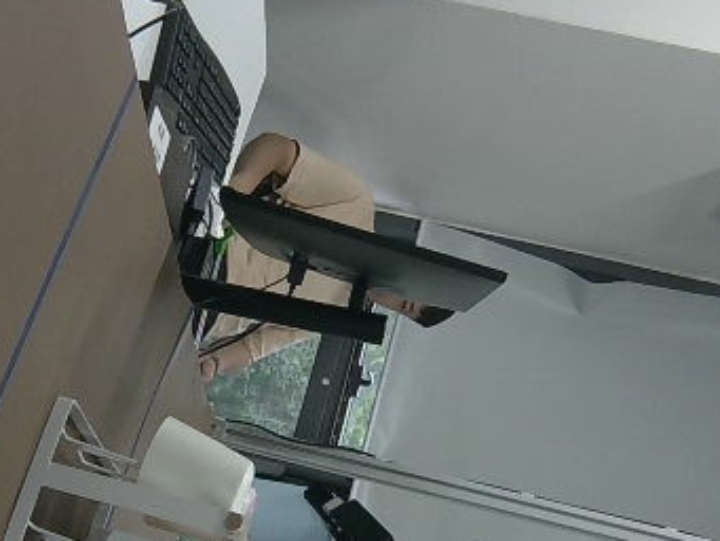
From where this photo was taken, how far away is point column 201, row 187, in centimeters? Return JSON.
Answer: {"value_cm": 129.9}
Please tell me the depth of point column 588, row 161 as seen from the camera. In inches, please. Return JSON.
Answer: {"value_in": 109.3}
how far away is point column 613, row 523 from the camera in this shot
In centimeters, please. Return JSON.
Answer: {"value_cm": 141.7}
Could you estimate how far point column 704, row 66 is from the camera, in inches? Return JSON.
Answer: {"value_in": 94.4}
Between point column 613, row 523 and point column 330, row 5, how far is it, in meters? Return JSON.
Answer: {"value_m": 1.523}
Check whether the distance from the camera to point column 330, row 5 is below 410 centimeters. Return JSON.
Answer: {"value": true}
